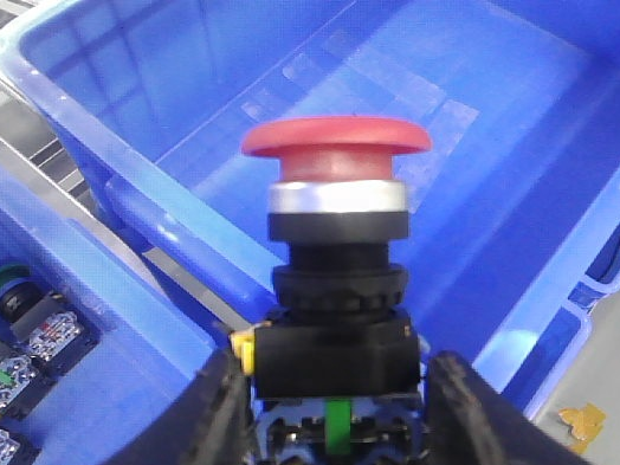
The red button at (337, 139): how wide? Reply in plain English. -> Side to side, the width of the red button at (337, 139) is about 1.2 centimeters.
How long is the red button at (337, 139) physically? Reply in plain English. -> Measured along its longest side, the red button at (337, 139) is about 3.7 centimeters.
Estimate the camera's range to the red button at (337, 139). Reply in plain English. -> The red button at (337, 139) is at a depth of 10.4 centimeters.
